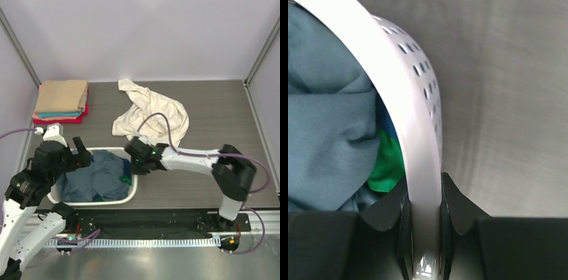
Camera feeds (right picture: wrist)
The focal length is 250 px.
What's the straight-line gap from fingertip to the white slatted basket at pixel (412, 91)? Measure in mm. Approximately 80 mm
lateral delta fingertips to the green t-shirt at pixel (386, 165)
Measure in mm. 23 mm left
